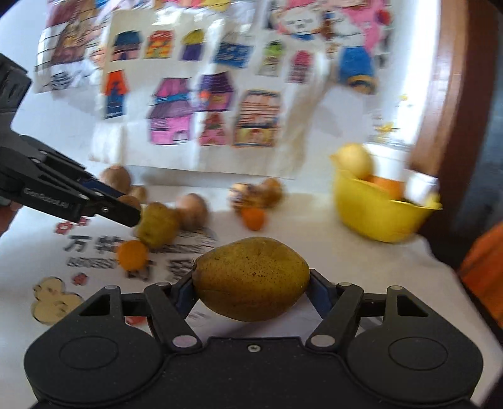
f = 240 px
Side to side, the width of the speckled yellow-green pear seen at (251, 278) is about 6 cm.
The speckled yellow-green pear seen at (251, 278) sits 11 cm from the camera.
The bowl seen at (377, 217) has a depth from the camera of 32 cm.
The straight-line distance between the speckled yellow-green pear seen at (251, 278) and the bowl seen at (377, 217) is 28 cm.
